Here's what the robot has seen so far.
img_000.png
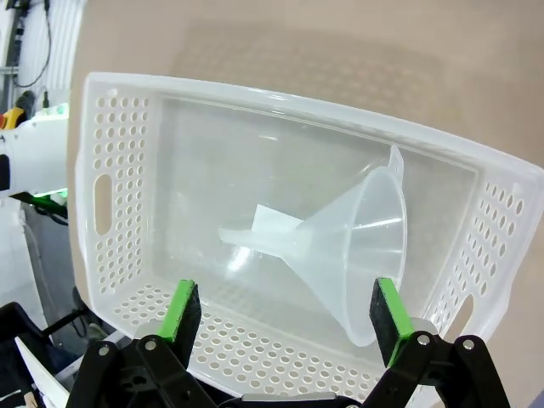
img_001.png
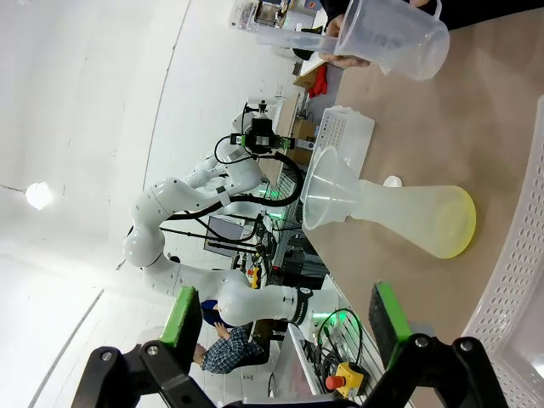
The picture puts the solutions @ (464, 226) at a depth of 0.35 m.
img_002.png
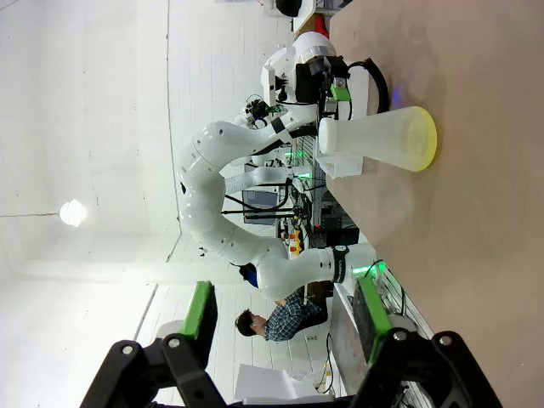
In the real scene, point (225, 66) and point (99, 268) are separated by 3.25 m, point to point.
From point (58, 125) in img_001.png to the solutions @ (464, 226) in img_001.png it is 4.67 m.
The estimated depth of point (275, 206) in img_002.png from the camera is 2.46 m.
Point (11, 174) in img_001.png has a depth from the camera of 3.34 m.
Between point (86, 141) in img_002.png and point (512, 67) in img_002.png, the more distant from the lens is point (86, 141) in img_002.png.
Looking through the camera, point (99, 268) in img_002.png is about 3.61 m away.
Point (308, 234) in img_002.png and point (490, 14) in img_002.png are 1.94 m apart.
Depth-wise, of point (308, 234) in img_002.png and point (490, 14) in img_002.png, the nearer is point (490, 14) in img_002.png.
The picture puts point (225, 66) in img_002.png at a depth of 3.90 m.
